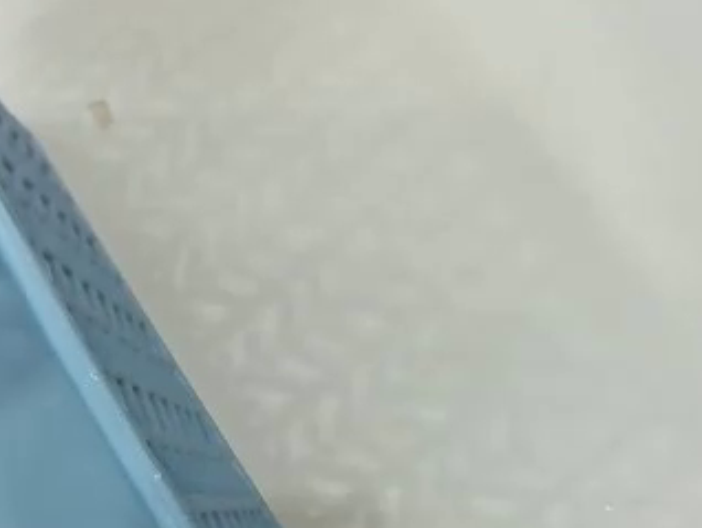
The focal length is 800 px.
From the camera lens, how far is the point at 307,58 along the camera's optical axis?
283 millimetres

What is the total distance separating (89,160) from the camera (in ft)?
0.917

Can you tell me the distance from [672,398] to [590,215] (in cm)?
6.6

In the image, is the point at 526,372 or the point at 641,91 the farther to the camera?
the point at 641,91

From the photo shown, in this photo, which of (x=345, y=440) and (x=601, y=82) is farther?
(x=601, y=82)

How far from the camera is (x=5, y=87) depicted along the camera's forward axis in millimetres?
290

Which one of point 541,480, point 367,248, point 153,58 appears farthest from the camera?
point 153,58

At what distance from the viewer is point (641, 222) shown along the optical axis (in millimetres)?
260

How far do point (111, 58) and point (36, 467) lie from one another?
152 millimetres

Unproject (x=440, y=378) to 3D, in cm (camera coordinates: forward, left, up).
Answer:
(25.2, -2.8, -3.6)

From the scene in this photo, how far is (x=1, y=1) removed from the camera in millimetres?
302

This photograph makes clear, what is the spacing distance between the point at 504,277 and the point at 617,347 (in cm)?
4.3

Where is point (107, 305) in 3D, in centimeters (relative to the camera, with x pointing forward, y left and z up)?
(19.6, 6.1, -1.0)

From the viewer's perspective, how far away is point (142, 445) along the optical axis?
0.126m

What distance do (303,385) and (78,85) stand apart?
0.142 m

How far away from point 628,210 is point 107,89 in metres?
0.190

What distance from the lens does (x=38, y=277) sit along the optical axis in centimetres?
13.4

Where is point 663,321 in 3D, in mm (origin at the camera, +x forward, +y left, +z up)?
(251, -103, -17)

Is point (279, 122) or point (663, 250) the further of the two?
point (279, 122)

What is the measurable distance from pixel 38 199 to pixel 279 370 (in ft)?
0.319

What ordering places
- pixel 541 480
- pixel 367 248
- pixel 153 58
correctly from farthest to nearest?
pixel 153 58 > pixel 367 248 > pixel 541 480

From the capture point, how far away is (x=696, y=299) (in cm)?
25.2

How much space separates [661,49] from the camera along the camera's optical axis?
0.275m
